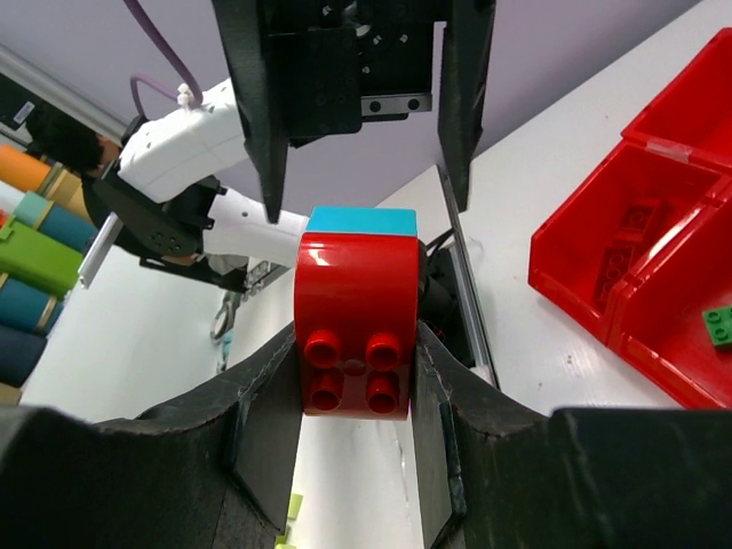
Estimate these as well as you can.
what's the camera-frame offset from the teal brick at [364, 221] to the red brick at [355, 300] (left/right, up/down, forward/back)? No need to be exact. 0 centimetres to the left, 2 centimetres down, 1 centimetre back.
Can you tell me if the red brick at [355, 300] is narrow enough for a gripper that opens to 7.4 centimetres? Yes.
